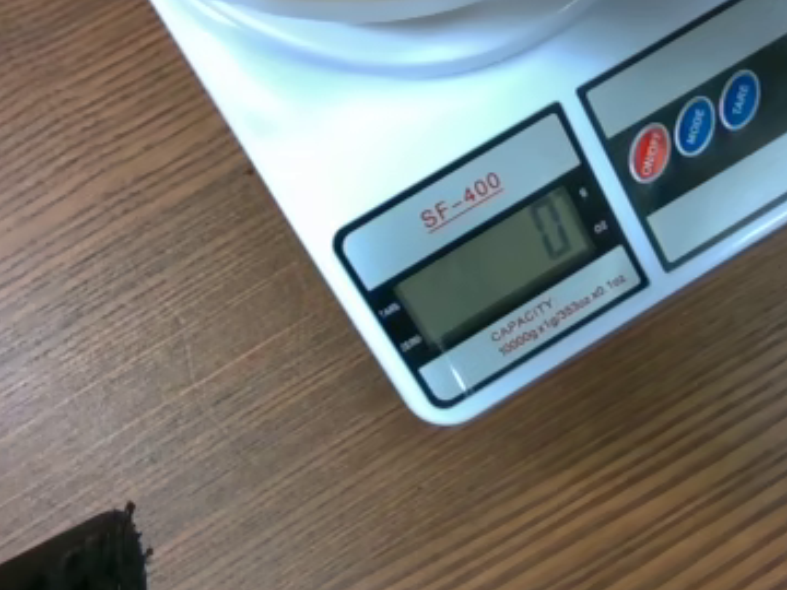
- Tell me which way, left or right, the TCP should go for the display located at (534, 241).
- right
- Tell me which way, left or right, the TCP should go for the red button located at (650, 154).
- right
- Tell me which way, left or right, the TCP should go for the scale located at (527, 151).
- right
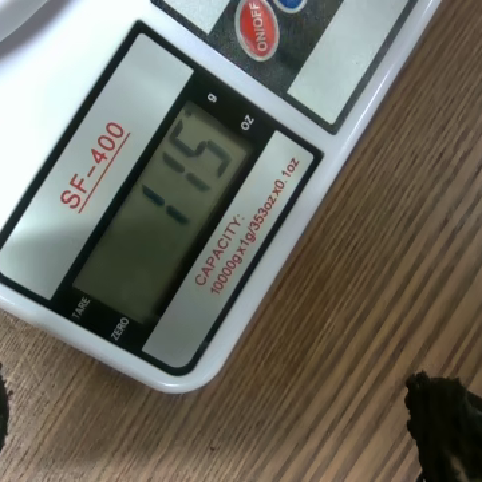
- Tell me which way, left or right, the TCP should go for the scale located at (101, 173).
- left
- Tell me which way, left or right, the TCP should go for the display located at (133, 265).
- left
